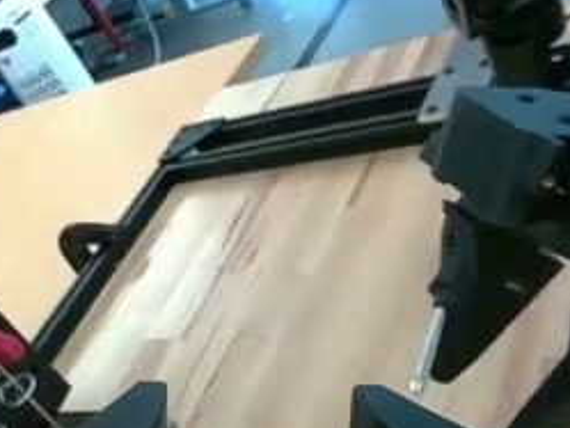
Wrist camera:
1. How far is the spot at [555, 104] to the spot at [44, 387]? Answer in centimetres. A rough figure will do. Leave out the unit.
40
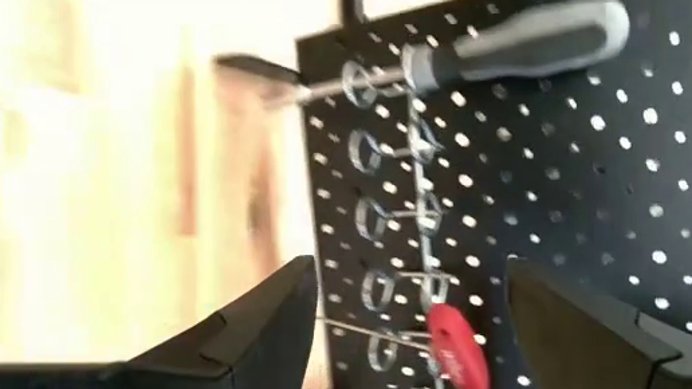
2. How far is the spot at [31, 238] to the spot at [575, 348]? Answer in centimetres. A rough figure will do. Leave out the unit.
20
